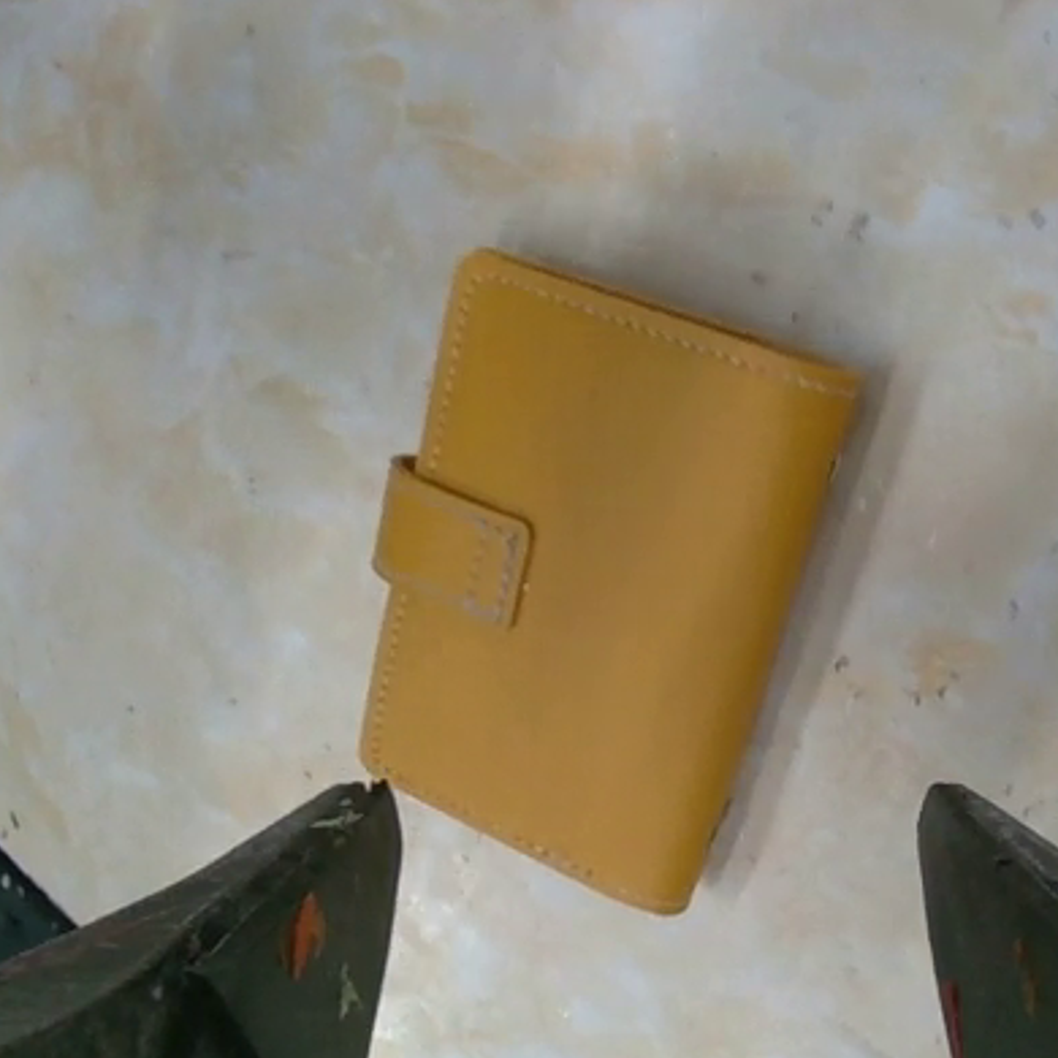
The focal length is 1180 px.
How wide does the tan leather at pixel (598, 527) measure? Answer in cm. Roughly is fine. roughly 8 cm
